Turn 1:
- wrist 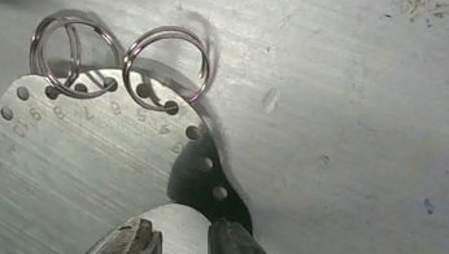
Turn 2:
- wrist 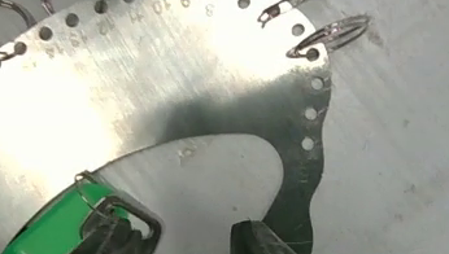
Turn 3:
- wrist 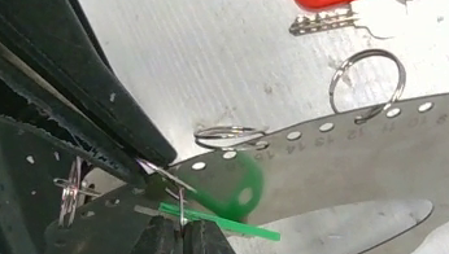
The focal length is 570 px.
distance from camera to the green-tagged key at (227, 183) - 16.1cm.
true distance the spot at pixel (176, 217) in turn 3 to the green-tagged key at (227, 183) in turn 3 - 1.8cm.
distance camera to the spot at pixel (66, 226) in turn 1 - 18.7cm.
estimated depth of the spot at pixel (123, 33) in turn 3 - 27.5cm.
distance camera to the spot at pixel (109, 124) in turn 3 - 13.5cm.
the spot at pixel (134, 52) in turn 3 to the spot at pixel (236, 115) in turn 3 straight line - 5.9cm.
